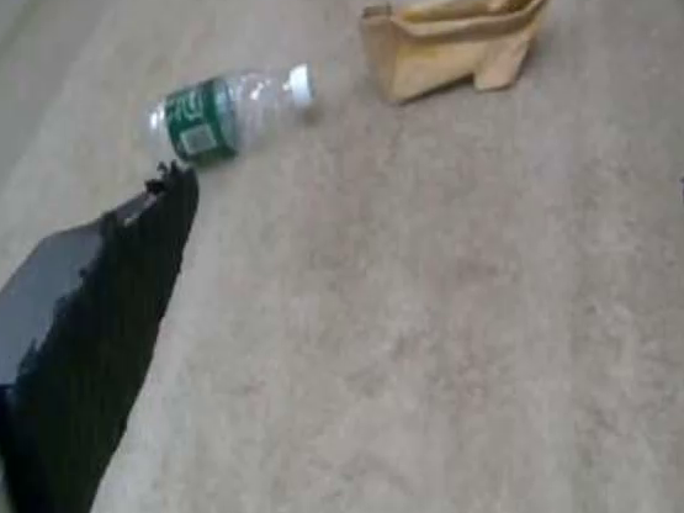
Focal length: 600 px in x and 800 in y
> The bottle — real length?
a. 32.8 centimeters
b. 18.1 centimeters
b
> depth from camera for the bag
a. 27.2 centimeters
b. 59.4 centimeters
c. 12.4 centimeters
b
> The bottle is how far from the camera?
a. 40.3 centimeters
b. 61.6 centimeters
b
